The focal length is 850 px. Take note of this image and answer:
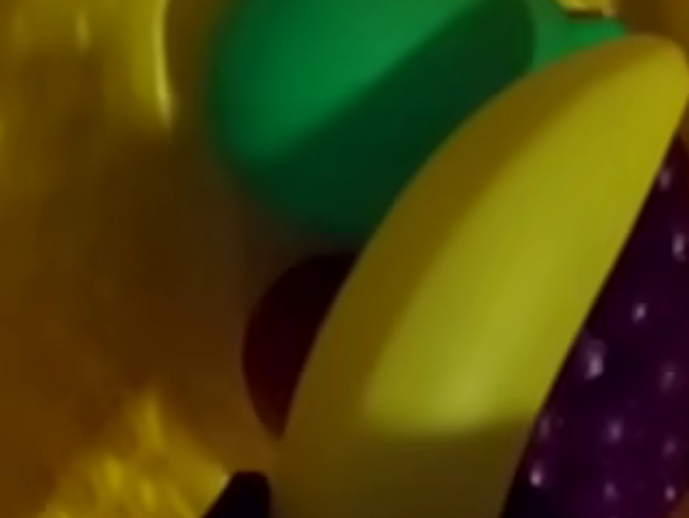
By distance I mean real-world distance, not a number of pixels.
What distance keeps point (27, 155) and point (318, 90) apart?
60 mm

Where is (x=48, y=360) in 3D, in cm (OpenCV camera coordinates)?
(-6.2, 2.1, 16.8)

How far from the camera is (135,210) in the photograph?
0.608ft

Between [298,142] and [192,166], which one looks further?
[192,166]

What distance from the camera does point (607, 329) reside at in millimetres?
175

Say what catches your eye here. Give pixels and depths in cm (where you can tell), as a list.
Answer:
- green pear (324, 77): 14.8 cm
- small red fruit (287, 338)
- bright yellow banana (466, 360)

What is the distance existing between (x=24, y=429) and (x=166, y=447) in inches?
1.88

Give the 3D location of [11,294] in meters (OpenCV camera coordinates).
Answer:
(-0.065, 0.007, 0.155)

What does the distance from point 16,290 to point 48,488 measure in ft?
0.14

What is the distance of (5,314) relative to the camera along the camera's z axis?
15.4 cm

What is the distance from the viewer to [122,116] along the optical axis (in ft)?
0.58

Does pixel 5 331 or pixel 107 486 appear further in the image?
pixel 107 486

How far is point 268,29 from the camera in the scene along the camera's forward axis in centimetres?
15.0

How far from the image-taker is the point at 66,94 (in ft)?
0.54

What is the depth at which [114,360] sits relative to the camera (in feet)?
0.61

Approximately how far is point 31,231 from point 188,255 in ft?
0.14

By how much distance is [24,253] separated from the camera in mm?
159
